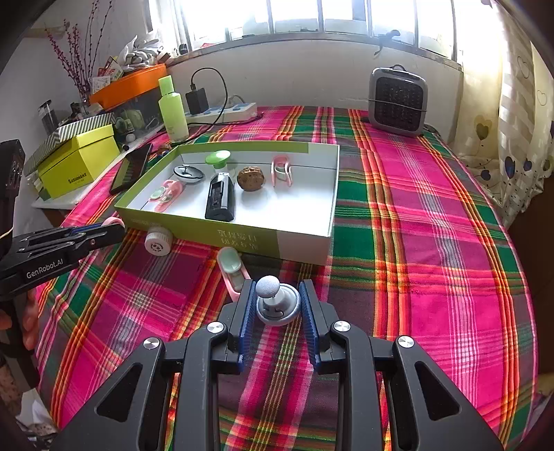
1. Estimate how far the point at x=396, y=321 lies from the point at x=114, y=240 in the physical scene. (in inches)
My estimate is 9.6 in.
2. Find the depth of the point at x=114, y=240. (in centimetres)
I'd say 15.6 cm.
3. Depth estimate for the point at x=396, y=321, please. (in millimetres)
Roughly 126 mm from the viewpoint.
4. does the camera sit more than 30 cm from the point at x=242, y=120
yes
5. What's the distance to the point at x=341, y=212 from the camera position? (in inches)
Maybe 8.1 in.
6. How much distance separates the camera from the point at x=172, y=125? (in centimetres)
37.4 cm or so.
